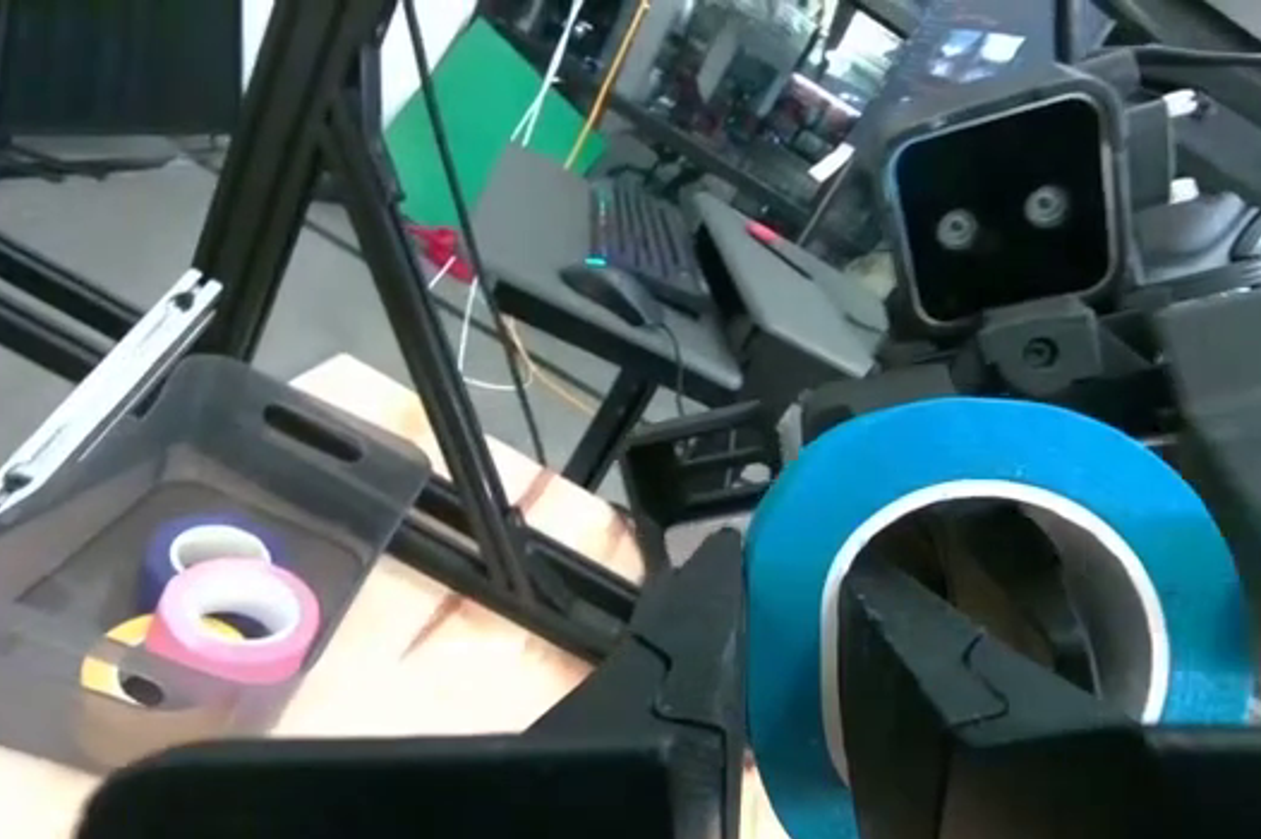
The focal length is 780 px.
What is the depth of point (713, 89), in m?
3.058
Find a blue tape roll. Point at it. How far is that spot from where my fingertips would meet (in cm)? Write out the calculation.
Where the fingertips would meet: at (793, 563), depth ≈ 10.9 cm
Blue tape roll: at (183, 528), depth ≈ 38.2 cm
Ahead = object depth − fingertip depth = 38.2 − 10.9 = 27.3 cm
Right of the fingertips ≈ -27.6 cm
Down from the fingertips ≈ 3.0 cm
Straight-line distance = √(ahead² + right² + down²) = √(27.3² + (-27.6)² + 3.0²) = 38.9 cm
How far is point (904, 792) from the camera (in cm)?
7.1
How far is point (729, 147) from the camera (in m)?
3.076
